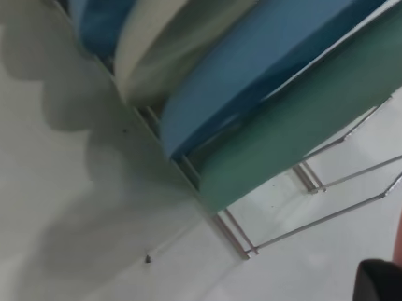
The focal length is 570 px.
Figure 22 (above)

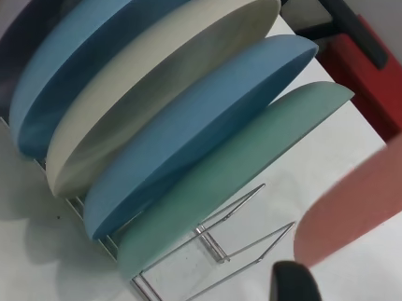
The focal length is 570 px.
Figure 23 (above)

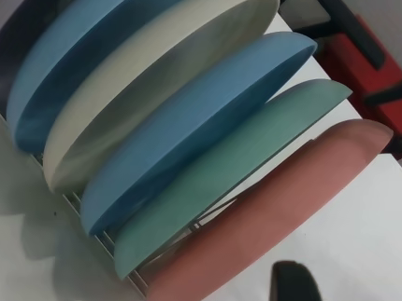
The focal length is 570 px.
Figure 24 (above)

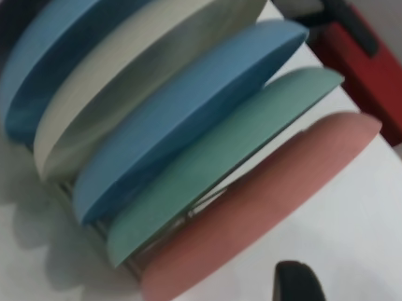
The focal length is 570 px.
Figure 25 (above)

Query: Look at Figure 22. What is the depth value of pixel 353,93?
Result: 21.2 centimetres
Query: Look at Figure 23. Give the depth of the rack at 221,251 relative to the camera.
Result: 46.9 centimetres
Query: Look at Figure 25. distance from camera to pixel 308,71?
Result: 32.6 centimetres
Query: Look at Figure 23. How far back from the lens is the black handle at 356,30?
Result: 148.6 centimetres
